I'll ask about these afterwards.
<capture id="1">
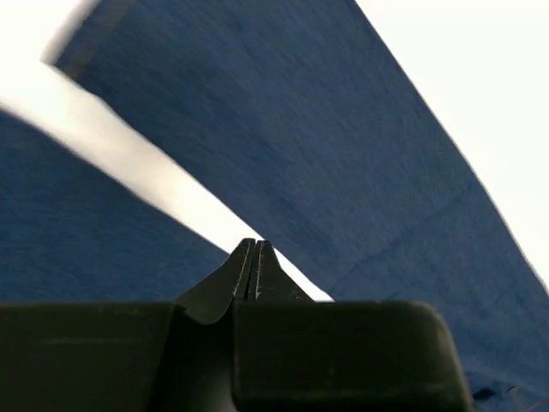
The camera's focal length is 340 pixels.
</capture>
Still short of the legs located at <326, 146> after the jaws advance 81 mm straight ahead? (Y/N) Y
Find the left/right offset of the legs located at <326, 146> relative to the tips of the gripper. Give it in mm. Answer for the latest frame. right: 51 mm
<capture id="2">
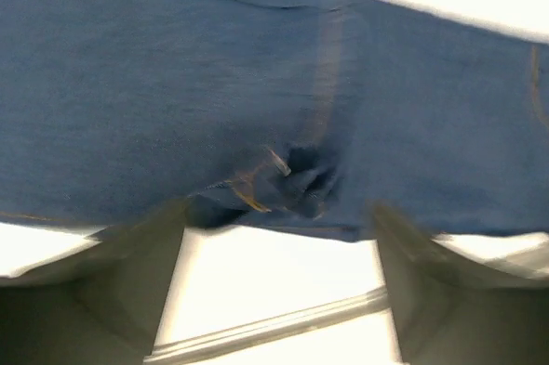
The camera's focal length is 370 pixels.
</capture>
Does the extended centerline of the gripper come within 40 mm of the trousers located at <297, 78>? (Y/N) N
